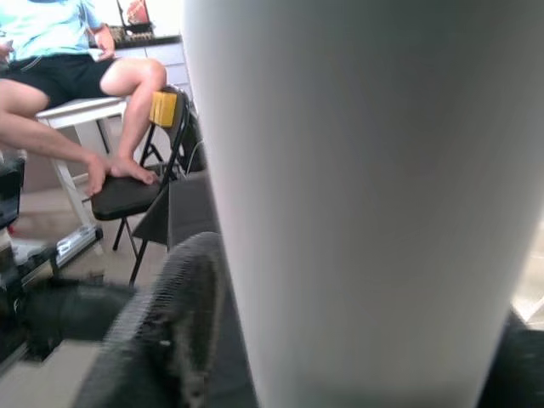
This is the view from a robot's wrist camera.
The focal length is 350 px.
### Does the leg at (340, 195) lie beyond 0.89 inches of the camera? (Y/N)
Y

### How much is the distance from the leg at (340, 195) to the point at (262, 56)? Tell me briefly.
Best guess: 0.8 inches.

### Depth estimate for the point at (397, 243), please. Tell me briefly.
About 1.9 inches.

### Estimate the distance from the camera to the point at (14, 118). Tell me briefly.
I'd estimate 39.1 inches.

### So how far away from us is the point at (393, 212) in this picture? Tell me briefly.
It's 1.8 inches away.

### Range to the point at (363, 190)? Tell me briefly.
The camera is 1.8 inches from the point at (363, 190).

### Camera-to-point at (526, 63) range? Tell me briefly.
The depth is 1.6 inches.

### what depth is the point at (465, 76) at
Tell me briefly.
1.6 inches, roughly.

